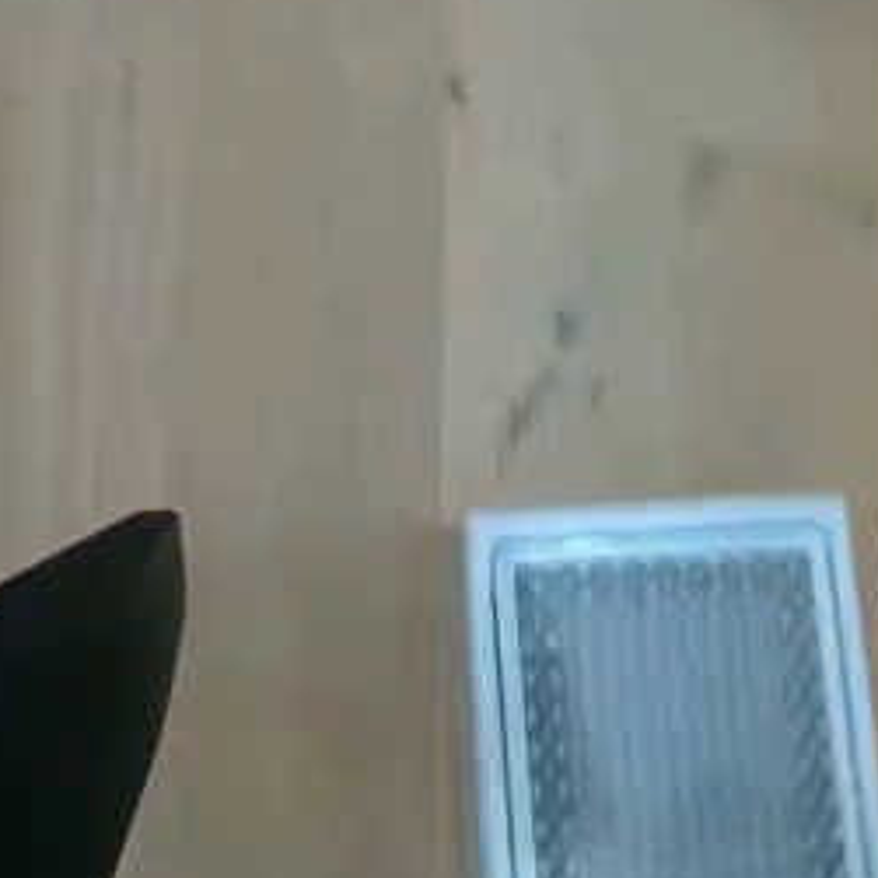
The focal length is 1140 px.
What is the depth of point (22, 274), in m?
0.19
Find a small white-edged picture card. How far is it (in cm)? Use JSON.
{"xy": [666, 739], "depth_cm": 17.6}
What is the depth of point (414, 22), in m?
0.21
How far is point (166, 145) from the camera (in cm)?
20.1
